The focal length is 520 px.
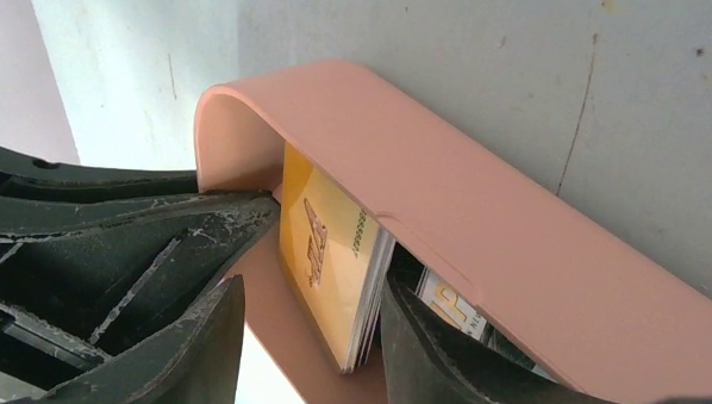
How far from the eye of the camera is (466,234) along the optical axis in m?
0.104

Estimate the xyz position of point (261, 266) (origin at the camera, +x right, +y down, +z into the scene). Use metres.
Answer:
(-0.037, 0.025, 0.197)

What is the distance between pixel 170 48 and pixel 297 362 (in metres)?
0.168

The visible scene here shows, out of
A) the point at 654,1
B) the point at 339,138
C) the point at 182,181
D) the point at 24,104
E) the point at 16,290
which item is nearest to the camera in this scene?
the point at 654,1

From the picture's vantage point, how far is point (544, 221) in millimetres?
112

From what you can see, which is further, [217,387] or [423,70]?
[423,70]

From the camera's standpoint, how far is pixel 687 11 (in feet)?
0.305

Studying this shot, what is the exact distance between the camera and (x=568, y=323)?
0.094 m

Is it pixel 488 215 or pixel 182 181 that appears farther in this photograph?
pixel 182 181

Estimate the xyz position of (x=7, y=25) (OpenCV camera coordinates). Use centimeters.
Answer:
(-31.9, -16.2, 45.1)

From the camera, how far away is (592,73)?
4.28 inches

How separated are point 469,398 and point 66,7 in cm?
39.2

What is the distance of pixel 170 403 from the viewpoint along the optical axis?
0.069m

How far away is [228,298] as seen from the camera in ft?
0.386

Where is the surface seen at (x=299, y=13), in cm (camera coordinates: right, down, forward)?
(-1.9, -6.1, 16.8)

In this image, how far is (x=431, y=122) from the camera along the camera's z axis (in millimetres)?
134

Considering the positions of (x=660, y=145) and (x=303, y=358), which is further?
(x=303, y=358)

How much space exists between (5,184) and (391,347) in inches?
5.27

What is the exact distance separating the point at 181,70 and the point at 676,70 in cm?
21.4

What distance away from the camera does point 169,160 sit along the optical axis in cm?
31.4

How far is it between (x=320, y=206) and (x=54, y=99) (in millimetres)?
488

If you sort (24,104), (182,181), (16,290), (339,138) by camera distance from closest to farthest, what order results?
1. (339,138)
2. (16,290)
3. (182,181)
4. (24,104)
